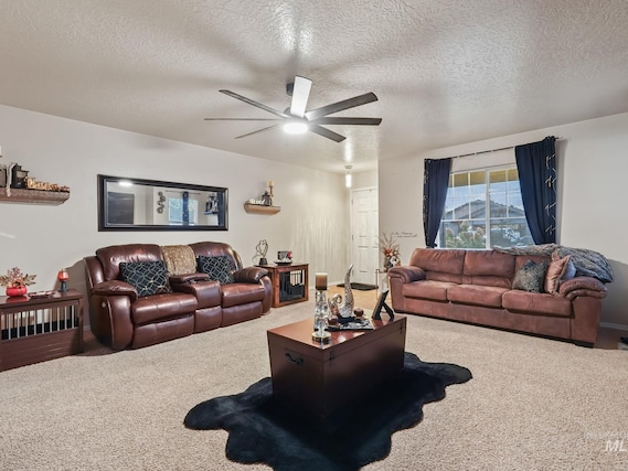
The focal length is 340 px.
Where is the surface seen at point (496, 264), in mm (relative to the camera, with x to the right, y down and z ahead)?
(2460, 388, 4604)

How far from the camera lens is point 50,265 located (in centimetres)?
392

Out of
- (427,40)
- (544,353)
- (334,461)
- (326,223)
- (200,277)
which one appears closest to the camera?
(334,461)

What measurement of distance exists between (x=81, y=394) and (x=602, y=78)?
5127 mm

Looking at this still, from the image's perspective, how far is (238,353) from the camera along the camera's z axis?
10.9 ft

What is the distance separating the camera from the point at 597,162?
4.26 meters

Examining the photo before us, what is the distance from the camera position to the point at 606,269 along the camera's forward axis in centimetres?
390

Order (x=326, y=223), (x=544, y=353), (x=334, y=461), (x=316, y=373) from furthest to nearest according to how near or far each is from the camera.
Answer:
(x=326, y=223) > (x=544, y=353) > (x=316, y=373) > (x=334, y=461)

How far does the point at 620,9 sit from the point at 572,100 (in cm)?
175

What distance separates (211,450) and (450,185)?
16.9 ft

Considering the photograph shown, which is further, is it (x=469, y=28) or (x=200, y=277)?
(x=200, y=277)

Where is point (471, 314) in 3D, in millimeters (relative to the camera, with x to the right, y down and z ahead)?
(1966, 991, 4243)

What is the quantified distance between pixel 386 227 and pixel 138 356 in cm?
457

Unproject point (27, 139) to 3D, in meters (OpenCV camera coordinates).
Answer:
(-3.22, -1.08, 3.75)

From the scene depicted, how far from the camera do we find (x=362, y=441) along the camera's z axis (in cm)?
186

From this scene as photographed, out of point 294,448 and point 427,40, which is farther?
point 427,40

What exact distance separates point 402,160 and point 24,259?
18.5 ft

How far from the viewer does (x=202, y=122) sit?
13.8 ft

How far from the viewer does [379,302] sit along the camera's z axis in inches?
111

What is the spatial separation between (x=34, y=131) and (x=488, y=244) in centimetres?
618

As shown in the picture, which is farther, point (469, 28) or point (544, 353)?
point (544, 353)

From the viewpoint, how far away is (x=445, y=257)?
509 centimetres

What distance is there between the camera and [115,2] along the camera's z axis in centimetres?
203
